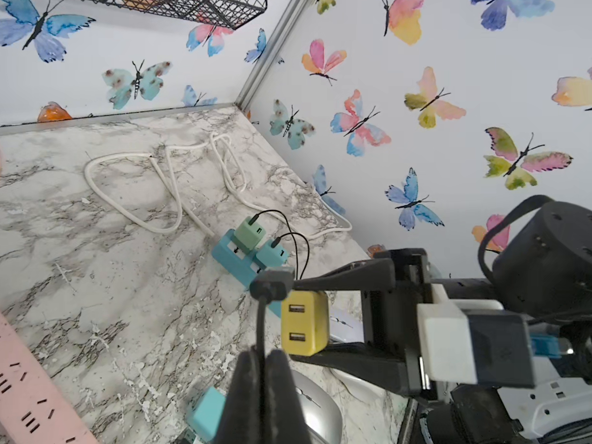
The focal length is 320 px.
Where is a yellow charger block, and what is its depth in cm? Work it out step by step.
Position in the image: (305, 307)
Edge pixels: (281, 323), (328, 323)
Apparent size = 328 − 281 = 47 px
Actual size ≈ 3.4 cm
Distance = focal length × actual size / apparent size = 320 × 3.4 / 47 = 23.1 cm
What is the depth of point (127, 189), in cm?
53.9
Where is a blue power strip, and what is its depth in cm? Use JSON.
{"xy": [241, 263], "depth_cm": 53.2}
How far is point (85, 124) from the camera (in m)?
0.596
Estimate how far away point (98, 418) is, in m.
0.334
